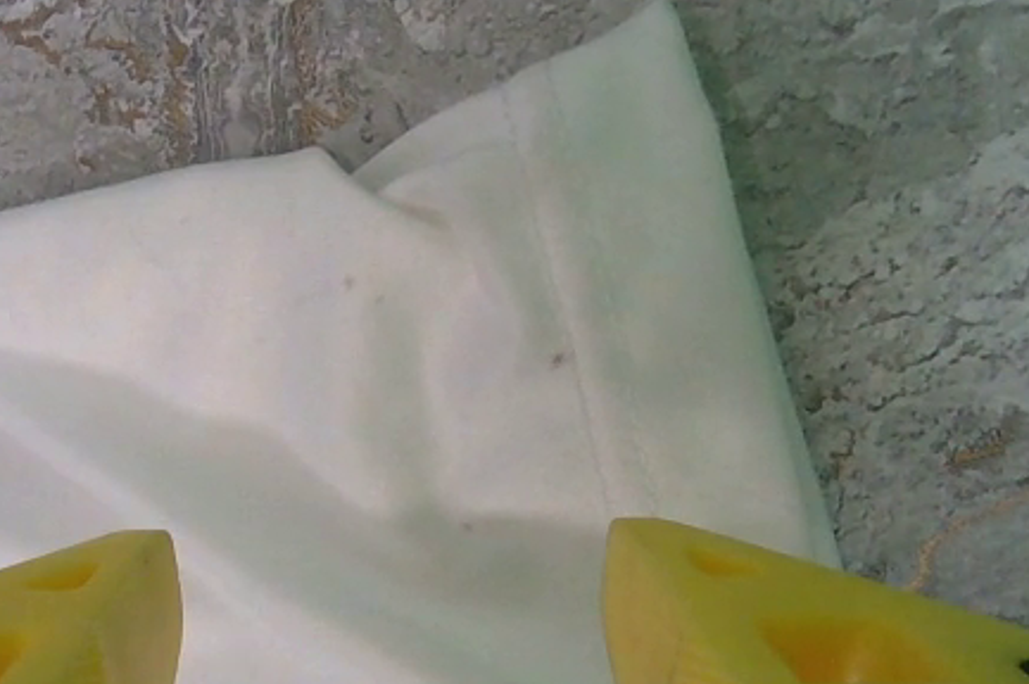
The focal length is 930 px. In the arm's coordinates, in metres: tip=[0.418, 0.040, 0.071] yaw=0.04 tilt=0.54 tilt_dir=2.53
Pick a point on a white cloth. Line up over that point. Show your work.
White cloth: at (386, 388)
Where the gripper would land: (520, 430)
Offset right in the image ≈ -0.021 m
Offset up in the image ≈ 0.003 m
Image right, in the arm's axes = (cos(yaw), sin(yaw)) = (cos(0.04), sin(0.04)) = (0.999, 0.040)
Image up, in the arm's axes = (-sin(yaw), cos(yaw)) = (-0.040, 0.999)
Move = offset right × image right + offset up × image up = -0.021 × (0.999, 0.040) + 0.003 × (-0.040, 0.999) = (-0.021, 0.002) m
Goal = tip + move = (0.418, 0.040) + (-0.021, 0.002) = (0.397, 0.042) m
Distance to move = √((-0.021)² + 0.002²) = 0.021 m
Already lined up (within 0.02 m)? 0.021 ≥ 0.02, so no
